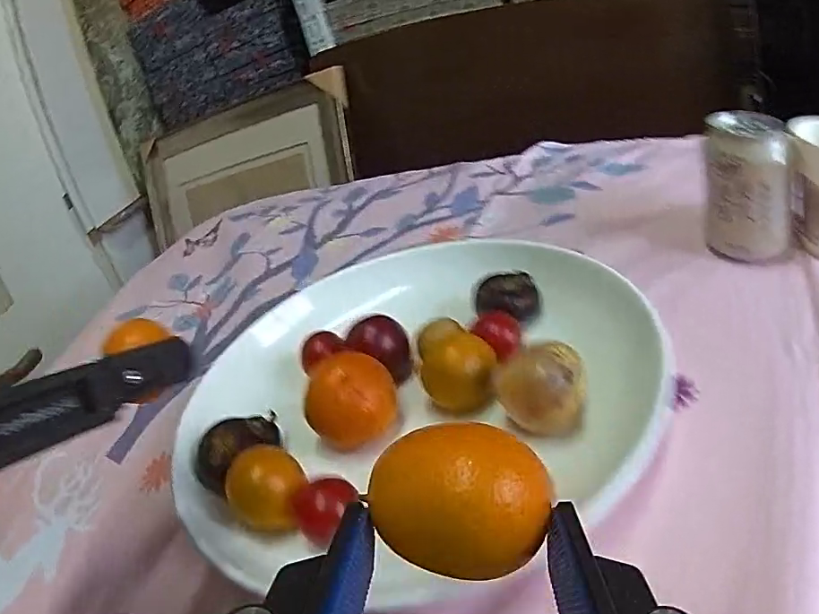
6 centimeters of clearance, enough for the orange-yellow fruit at (461,497)?
A. No
B. Yes
Answer:
B. Yes
Roughly how far is the small red fruit at (495,327) from the can at (745,145) in the actual scene?
A. 84.2 centimeters
B. 19.2 centimeters
C. 40.2 centimeters
Answer:
B. 19.2 centimeters
For this photo, is the small red fruit at (495,327) or the orange-yellow fruit at (461,497) closer to the camera?
A. the small red fruit
B. the orange-yellow fruit
Answer:
B. the orange-yellow fruit
How far is the white plate from me, looking through this camera?
A. 87.9 centimeters
B. 28.9 centimeters
C. 50.4 centimeters
Answer:
B. 28.9 centimeters
